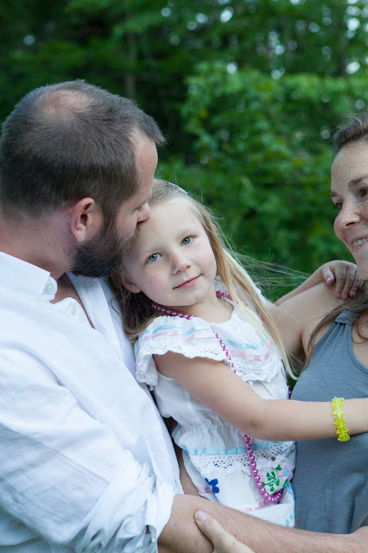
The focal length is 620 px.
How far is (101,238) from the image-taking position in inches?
81.8

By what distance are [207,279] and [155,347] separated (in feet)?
1.09

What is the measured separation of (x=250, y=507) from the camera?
7.02 feet

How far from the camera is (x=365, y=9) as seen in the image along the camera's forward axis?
8633 mm

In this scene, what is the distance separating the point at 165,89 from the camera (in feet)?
34.7

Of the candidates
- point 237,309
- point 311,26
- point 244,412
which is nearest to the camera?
point 244,412

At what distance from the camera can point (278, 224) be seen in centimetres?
627

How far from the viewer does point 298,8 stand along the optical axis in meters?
8.14

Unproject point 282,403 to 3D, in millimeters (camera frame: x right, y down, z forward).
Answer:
(323, 420, 2041)

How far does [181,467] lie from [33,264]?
2.95 ft

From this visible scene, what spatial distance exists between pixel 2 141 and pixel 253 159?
177 inches

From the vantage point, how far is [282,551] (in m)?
1.94

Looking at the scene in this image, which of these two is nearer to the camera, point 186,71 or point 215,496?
point 215,496

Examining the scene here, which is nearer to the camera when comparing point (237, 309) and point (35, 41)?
point (237, 309)

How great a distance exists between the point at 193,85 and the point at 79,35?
15.8 ft

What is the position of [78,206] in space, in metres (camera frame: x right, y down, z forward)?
(-0.34, -0.23, 2.01)

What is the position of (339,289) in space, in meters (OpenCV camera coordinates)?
(0.64, 0.06, 2.56)

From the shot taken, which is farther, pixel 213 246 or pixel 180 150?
pixel 180 150

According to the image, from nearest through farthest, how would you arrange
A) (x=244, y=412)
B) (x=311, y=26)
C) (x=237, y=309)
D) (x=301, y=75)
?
(x=244, y=412), (x=237, y=309), (x=301, y=75), (x=311, y=26)

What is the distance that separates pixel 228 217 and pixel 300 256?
0.82m

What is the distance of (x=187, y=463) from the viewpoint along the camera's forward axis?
2.22m

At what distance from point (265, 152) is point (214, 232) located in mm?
4125

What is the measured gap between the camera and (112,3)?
354 inches
